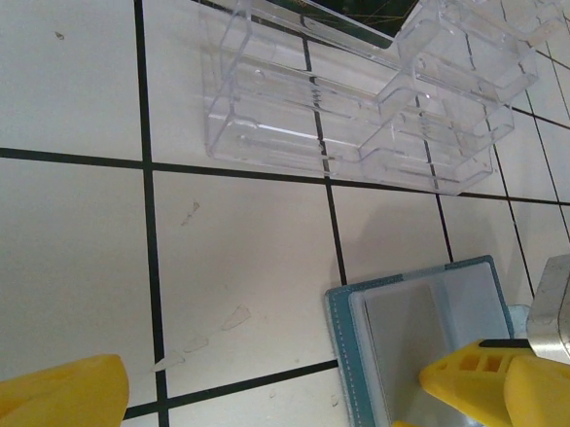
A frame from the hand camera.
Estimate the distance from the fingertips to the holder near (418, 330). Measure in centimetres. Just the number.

14.3

